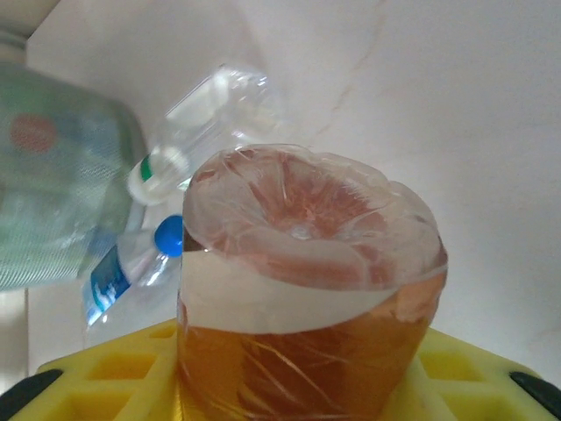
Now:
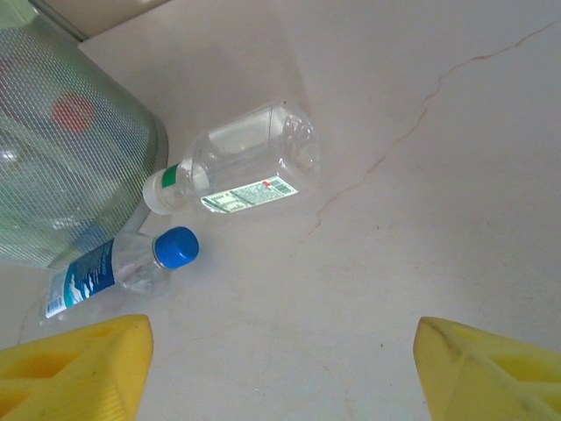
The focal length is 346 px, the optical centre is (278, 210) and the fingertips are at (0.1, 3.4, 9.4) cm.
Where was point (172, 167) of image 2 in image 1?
[146, 156]
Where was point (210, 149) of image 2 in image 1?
[175, 129]
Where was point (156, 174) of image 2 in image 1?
[135, 168]
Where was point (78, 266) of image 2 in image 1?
[98, 275]
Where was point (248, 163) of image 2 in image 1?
[217, 132]
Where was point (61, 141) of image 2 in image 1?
[33, 168]
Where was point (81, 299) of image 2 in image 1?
[111, 303]
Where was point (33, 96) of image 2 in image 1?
out of view
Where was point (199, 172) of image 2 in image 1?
[175, 153]
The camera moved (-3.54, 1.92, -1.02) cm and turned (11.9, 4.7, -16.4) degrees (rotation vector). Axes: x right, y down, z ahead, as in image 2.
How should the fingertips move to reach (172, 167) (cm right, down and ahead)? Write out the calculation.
Same point in image 1: (146, 156)
Lens distortion: small
With the camera's turn undone = (146, 156) rotated by (-11.9, -4.7, 16.4) degrees = (127, 187)
Parallax in x = 127 − 172 = -45 px
Pixels from centre = 127 − 278 = -151 px
Depth = (focal length × move right − pixels from centre × move ahead) ÷ parallax = (346 × (-3.54) − (-151) × (-1.02)) ÷ (-45) = (-1224.84 − 154.02) ÷ (-45) = -1378.86 ÷ (-45) = 30.6 cm
Right of the camera = (x − centre x) × depth ÷ focal length = (172 − 278) × 30.6 ÷ 346 = -9.4 cm
Down from the camera = (y − centre y) × depth ÷ focal length = (167 − 210) × 30.6 ÷ 346 = -3.8 cm
Offset = (right, down, depth) − fingertips = (-9.4, -3.8, 30.6) − (0.1, 3.4, 9.4) = (-9.5, -7.2, 21.2) cm
Between the fingers? no
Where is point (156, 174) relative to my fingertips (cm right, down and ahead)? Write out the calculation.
Same point in image 1: (135, 168)
Lens distortion: small
With the camera's turn undone = (135, 168) rotated by (-11.9, -4.7, 16.4) degrees = (111, 195)
Parallax in x = 111 − 156 = -45 px
Pixels from centre = 111 − 278 = -167 px
Depth = (focal length × move right − pixels from centre × move ahead) ÷ parallax = (346 × (-3.54) − (-167) × (-1.02)) ÷ (-45) = (-1224.84 − 170.34) ÷ (-45) = -1395.18 ÷ (-45) = 31.0 cm
Right of the camera = (x − centre x) × depth ÷ focal length = (156 − 278) × 31.0 ÷ 346 = -10.9 cm
Down from the camera = (y − centre y) × depth ÷ focal length = (174 − 210) × 31.0 ÷ 346 = -3.2 cm
Offset = (right, down, depth) − fingertips = (-10.9, -3.2, 31.0) − (0.1, 3.4, 9.4) = (-11.0, -6.6, 21.6) cm
Between the fingers? no
